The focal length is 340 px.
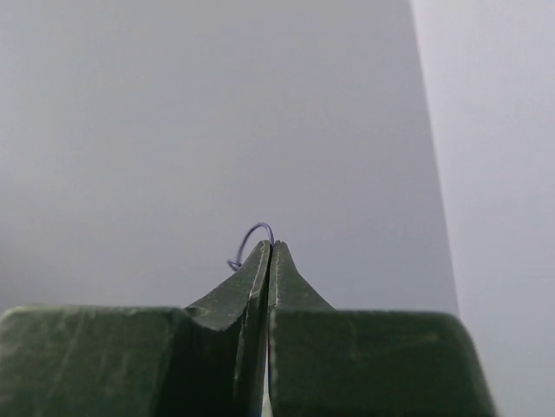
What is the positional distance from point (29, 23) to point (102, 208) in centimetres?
40.3

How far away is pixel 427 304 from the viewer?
830 mm

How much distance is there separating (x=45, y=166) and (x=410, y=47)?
838mm

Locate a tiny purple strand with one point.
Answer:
(261,225)

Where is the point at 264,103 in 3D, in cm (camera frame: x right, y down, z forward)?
(-4.0, -21.3, 70.5)

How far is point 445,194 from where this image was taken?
73.5cm

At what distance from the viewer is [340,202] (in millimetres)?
766

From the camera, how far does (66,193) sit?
803 mm

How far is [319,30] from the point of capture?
0.655 m

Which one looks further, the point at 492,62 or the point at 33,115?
the point at 33,115

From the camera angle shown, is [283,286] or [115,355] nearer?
[115,355]

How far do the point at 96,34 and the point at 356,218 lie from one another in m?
0.666

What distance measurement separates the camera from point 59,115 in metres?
0.742

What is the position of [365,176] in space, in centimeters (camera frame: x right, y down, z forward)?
(17.7, -6.5, 74.2)

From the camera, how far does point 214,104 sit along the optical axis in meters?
0.712

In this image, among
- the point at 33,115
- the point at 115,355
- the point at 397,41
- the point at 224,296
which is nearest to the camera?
the point at 115,355

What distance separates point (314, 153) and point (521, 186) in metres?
0.387

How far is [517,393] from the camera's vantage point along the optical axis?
2.002 ft
